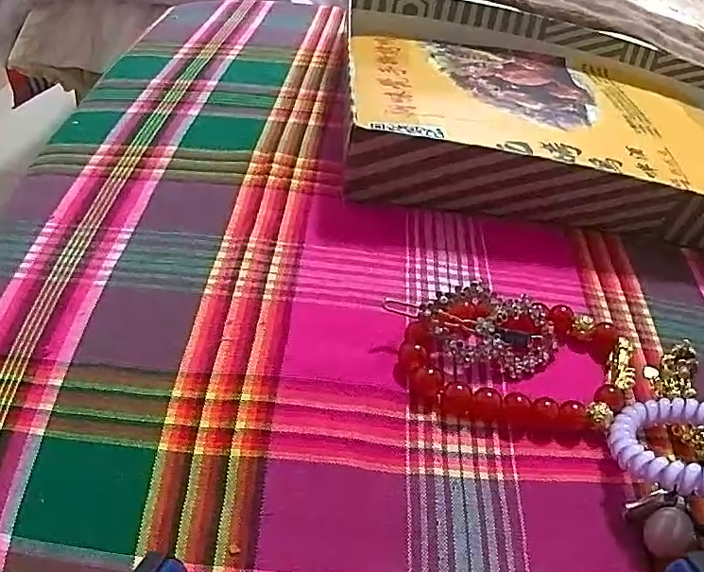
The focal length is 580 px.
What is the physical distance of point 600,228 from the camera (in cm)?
25.1

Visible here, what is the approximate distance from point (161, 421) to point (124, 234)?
8.8 cm

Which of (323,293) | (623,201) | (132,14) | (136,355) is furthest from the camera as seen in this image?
(132,14)

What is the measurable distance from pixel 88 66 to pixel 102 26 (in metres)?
0.058

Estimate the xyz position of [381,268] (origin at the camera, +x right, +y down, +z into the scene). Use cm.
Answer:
(1.1, -0.7, 21.5)

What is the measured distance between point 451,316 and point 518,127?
172mm

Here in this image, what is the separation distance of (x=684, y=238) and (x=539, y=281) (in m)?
0.097

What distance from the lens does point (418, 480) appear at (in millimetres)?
153

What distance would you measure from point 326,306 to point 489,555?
3.83 inches

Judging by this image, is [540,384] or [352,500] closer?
[352,500]

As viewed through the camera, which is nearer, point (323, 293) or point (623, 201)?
point (323, 293)

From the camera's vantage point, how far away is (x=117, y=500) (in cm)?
13.9

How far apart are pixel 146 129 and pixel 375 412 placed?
193 millimetres

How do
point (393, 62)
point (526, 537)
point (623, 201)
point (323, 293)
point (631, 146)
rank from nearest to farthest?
point (526, 537) → point (323, 293) → point (623, 201) → point (631, 146) → point (393, 62)

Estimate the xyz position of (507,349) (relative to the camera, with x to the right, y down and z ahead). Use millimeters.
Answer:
(50, 20, 183)

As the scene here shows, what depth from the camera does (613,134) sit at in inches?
12.88

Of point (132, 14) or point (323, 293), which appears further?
point (132, 14)

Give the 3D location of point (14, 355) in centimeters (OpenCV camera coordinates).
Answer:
(-11.2, 1.8, 16.9)

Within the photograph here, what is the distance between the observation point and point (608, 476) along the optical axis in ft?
0.521

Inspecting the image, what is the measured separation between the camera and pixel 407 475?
0.505 feet

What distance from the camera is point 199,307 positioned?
7.53 inches

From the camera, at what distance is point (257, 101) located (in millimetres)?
303

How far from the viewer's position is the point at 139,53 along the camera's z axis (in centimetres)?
34.7
